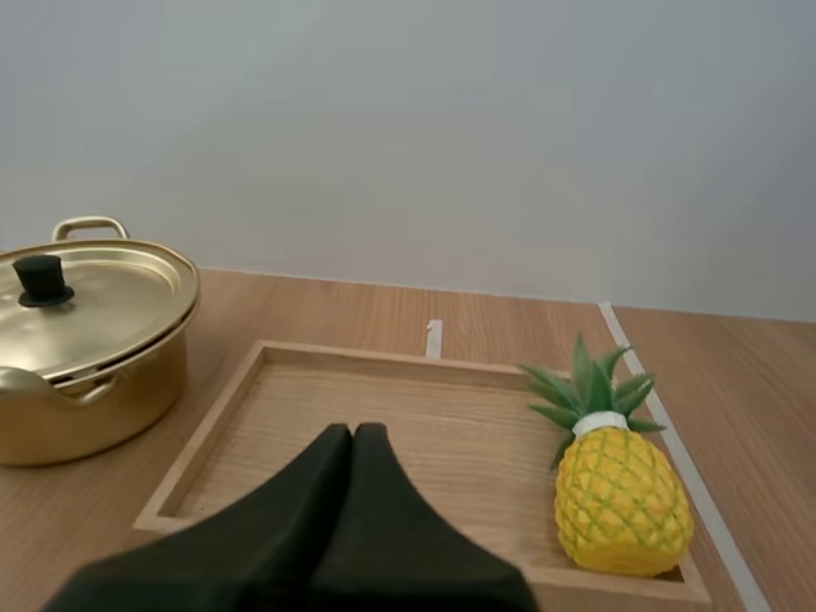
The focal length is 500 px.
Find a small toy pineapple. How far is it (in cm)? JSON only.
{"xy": [625, 522], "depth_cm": 20.5}
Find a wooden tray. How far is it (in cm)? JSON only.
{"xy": [466, 436], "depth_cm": 31.1}
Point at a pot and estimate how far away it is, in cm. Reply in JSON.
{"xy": [97, 313], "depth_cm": 28.9}
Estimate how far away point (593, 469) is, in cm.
22.4
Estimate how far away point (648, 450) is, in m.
0.229
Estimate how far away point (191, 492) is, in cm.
26.3
